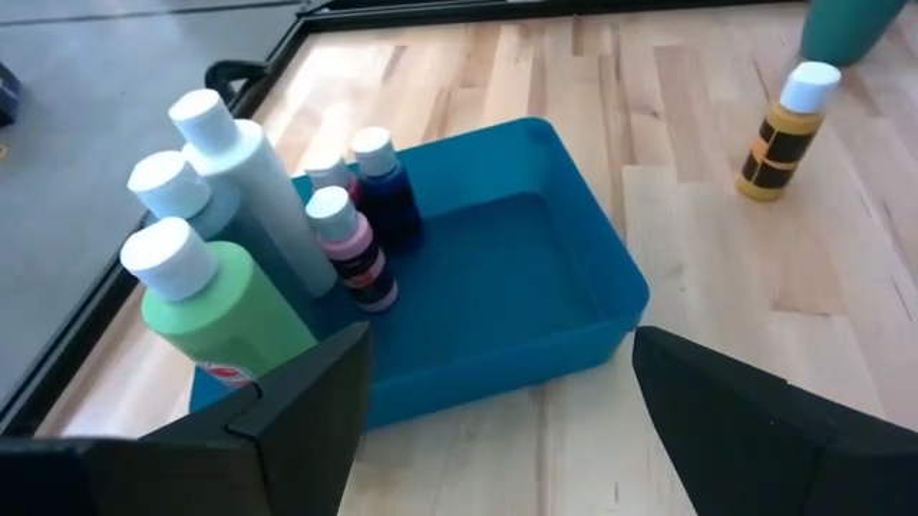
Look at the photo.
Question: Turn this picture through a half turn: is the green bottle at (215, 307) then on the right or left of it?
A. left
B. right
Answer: B. right

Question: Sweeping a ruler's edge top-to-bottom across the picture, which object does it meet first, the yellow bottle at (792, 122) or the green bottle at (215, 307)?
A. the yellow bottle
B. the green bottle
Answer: A. the yellow bottle

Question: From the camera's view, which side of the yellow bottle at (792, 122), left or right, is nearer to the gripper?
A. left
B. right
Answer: A. left

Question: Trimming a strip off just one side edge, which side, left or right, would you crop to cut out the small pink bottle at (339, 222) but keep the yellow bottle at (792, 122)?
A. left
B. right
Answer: A. left

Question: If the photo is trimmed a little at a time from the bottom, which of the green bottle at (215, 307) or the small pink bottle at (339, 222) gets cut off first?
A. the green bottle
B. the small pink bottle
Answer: A. the green bottle

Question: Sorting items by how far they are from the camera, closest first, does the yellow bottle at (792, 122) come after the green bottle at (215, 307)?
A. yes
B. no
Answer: A. yes

